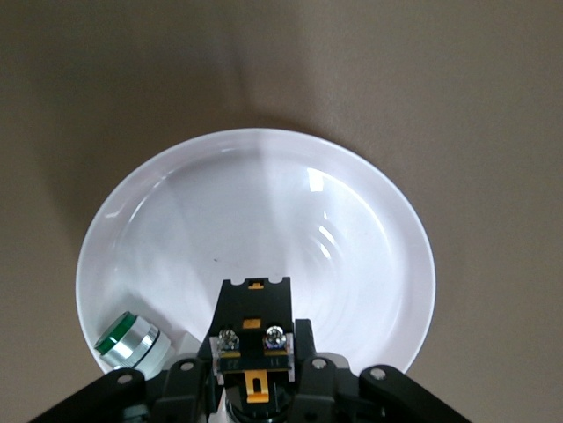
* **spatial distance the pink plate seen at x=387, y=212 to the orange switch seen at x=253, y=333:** 95 millimetres
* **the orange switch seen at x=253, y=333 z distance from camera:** 119 millimetres
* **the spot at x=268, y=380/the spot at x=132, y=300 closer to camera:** The spot at x=268, y=380
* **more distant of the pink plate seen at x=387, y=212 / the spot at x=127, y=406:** The pink plate seen at x=387, y=212
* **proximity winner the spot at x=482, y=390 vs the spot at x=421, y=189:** The spot at x=421, y=189
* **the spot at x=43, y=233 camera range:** 178 millimetres
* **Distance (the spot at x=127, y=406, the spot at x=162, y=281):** 88 millimetres
